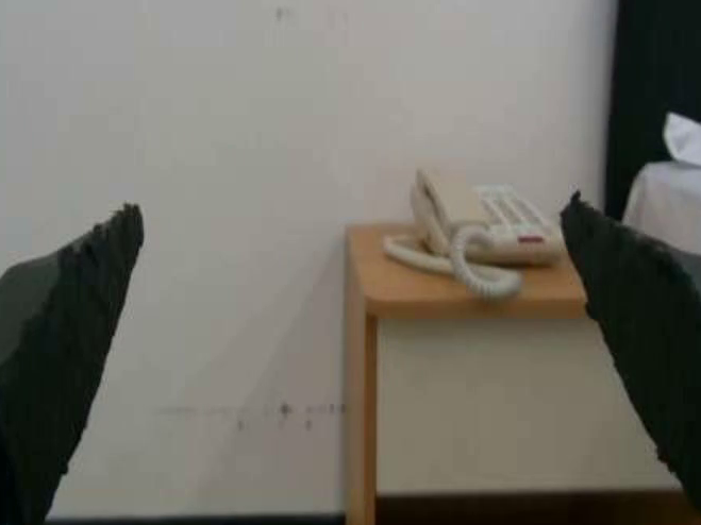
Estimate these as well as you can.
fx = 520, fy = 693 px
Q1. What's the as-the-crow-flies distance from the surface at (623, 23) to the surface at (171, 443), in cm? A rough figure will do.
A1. About 90 cm.

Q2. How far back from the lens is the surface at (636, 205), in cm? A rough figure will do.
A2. About 82 cm.

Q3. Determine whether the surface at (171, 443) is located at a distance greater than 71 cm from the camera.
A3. Yes.

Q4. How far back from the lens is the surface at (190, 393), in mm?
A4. About 881 mm.

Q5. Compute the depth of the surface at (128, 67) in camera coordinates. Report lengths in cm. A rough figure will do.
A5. About 78 cm.

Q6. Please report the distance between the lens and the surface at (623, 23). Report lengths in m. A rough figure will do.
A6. About 0.82 m.

